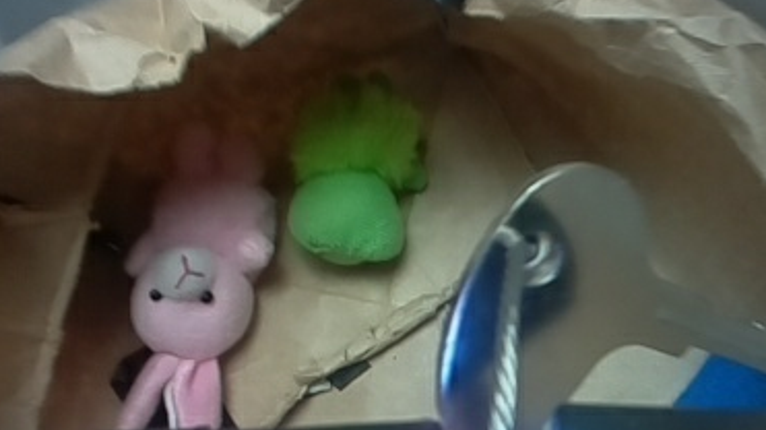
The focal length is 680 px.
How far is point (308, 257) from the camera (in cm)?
24.3
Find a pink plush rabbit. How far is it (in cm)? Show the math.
Position in the image: (207, 242)
Edges: (126, 267), (252, 307)
Size in the image = sqrt((252 - 126)^2 + (307 - 267)^2) = 132 px
True size ≈ 4.4 cm
Distance = focal length * true size / size in the image = 680 * 4.4 / 132 = 22.7 cm
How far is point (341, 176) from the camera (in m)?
0.22
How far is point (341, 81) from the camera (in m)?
0.23
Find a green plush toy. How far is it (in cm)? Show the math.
Position in the image: (358, 145)
Edges: (358, 81), (358, 263)
Size in the image = 263 - 81 = 182 px
True size ≈ 6.1 cm
Distance = focal length * true size / size in the image = 680 * 6.1 / 182 = 22.8 cm
